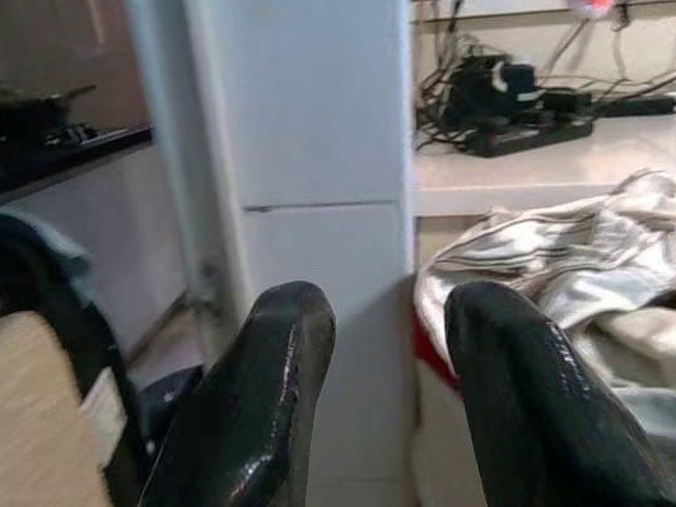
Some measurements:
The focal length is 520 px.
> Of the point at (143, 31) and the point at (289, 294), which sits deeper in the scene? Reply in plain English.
I'd go with the point at (143, 31).
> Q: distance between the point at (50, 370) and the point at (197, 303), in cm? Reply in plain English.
~15 cm
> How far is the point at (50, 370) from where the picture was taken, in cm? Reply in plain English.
I'd estimate 28 cm.
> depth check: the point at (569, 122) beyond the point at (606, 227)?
yes
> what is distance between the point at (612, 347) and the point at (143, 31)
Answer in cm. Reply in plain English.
Approximately 35 cm.
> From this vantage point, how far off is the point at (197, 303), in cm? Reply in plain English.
Estimated at 42 cm.
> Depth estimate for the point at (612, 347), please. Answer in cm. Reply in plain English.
Estimated at 30 cm.
